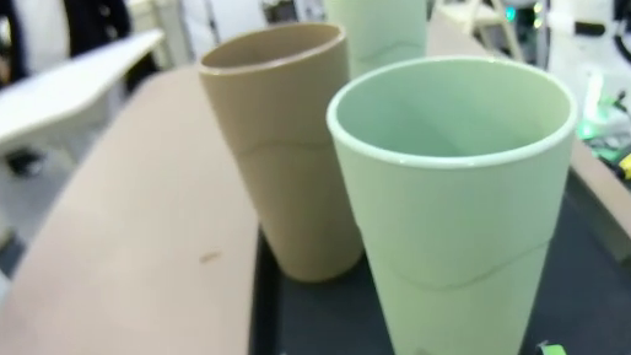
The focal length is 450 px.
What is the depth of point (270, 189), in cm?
24.6
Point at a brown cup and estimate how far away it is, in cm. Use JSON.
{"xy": [270, 80], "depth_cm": 20.3}
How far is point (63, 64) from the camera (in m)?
1.19
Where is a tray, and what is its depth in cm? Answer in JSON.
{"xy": [600, 306], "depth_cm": 25.8}
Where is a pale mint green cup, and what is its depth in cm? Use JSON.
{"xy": [422, 165], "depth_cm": 12.1}
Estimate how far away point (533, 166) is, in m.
0.12
